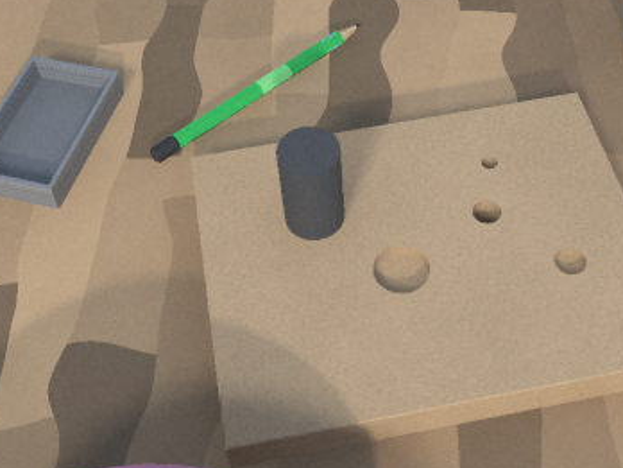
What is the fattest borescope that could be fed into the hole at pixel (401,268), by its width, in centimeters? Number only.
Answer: 2
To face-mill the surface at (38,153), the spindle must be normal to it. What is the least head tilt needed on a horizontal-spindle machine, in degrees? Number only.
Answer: 90
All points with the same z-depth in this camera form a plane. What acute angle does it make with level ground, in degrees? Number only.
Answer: 35
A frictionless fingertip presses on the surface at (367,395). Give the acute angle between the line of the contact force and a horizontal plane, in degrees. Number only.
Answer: 90
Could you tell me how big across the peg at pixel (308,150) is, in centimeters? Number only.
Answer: 2
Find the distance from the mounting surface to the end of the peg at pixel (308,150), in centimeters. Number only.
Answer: 4
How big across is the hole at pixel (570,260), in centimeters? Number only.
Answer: 1
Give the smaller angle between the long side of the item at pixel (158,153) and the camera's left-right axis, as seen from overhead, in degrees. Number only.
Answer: 40
